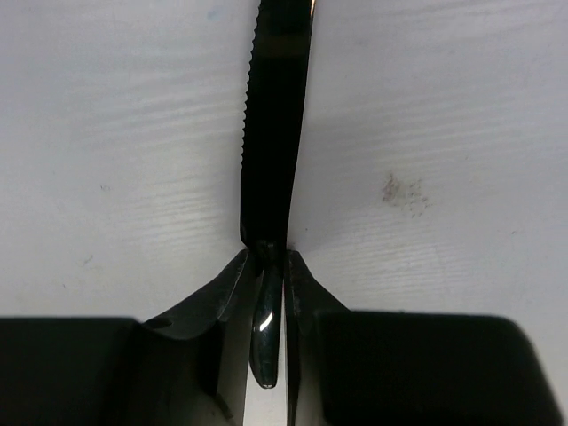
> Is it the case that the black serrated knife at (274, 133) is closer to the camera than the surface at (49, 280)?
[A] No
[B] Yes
B
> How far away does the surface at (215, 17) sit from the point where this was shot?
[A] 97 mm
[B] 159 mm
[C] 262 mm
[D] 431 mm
A
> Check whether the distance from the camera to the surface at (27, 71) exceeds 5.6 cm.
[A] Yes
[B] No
A
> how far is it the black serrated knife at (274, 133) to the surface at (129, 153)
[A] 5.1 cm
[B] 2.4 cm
A
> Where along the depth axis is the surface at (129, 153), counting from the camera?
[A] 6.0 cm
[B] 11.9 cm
B
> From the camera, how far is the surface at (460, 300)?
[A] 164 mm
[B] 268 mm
A
